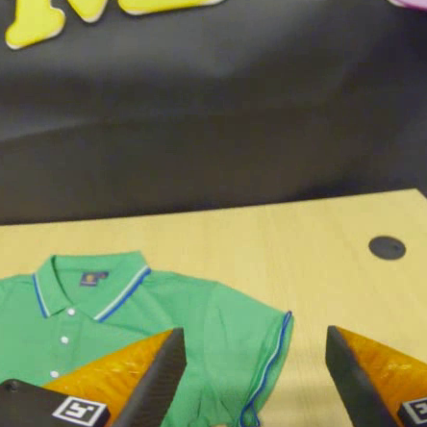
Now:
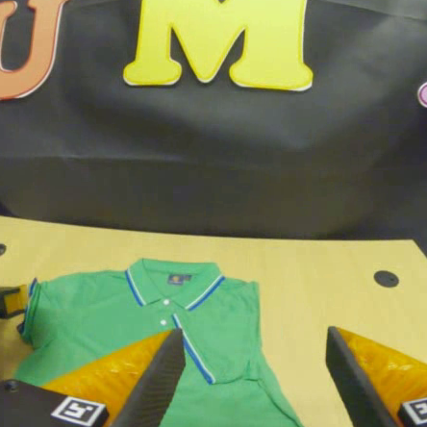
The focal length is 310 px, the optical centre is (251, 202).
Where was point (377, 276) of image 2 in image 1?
[373, 245]
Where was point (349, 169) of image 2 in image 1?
[307, 99]
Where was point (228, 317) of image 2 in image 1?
[146, 327]
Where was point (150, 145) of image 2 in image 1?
[45, 112]
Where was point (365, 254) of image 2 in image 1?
[353, 216]
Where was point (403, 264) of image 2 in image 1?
[409, 225]
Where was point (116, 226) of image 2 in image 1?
[39, 220]
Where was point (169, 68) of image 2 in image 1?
[51, 18]
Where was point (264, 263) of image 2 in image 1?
[211, 245]
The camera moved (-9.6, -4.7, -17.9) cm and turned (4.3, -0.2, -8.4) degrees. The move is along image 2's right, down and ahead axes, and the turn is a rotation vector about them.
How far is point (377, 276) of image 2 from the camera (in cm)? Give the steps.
Same point in image 1: (373, 245)
Lens distortion: too large to triangulate
Estimated depth: about 58.0 cm
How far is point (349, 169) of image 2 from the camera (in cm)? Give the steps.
Same point in image 1: (307, 99)
Lens distortion: too large to triangulate
Estimated depth: about 61.2 cm
